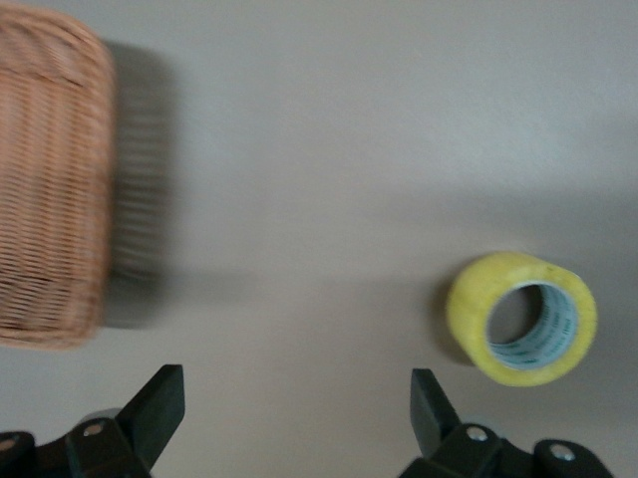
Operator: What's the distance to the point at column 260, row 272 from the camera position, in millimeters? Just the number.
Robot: 353
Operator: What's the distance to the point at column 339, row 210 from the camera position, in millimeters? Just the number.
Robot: 343
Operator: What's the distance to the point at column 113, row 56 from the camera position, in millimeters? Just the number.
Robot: 313
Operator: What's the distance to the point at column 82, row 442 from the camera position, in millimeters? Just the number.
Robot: 101
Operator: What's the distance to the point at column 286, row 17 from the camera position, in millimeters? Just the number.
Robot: 312
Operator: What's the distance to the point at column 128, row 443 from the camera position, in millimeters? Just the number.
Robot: 103
